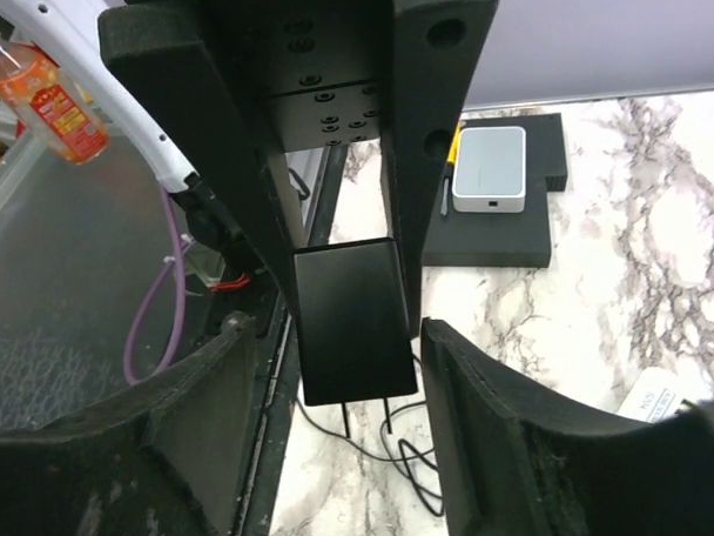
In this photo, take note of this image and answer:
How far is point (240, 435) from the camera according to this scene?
12.3cm

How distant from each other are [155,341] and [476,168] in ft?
1.258

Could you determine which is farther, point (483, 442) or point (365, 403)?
point (365, 403)

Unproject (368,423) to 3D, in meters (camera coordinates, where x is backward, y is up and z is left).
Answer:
(-0.395, -0.134, -0.010)

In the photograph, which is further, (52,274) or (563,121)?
(52,274)

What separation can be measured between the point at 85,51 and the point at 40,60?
1.259 ft

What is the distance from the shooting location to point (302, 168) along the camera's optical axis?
0.606 meters

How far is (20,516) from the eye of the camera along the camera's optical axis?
1.94 inches

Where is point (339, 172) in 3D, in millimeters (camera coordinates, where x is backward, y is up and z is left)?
(-588, 122, 22)

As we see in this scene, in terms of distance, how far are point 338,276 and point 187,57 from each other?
63 mm

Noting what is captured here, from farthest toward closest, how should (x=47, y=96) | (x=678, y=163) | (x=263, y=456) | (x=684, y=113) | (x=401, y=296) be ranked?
(x=47, y=96)
(x=684, y=113)
(x=678, y=163)
(x=263, y=456)
(x=401, y=296)

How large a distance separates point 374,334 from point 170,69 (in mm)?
79

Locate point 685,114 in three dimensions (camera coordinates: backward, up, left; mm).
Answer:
(-518, 174, -373)

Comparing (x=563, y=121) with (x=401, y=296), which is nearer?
(x=401, y=296)

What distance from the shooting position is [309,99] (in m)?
0.138

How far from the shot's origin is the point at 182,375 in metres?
0.096

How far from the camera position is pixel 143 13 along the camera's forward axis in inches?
3.44

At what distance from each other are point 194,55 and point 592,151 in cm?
52.8

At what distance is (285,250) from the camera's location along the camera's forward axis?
5.57 inches

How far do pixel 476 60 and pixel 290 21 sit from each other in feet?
0.139

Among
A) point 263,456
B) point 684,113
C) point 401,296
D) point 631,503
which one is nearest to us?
point 631,503

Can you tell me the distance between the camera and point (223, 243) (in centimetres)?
44.6

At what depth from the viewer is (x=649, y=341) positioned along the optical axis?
1.256ft
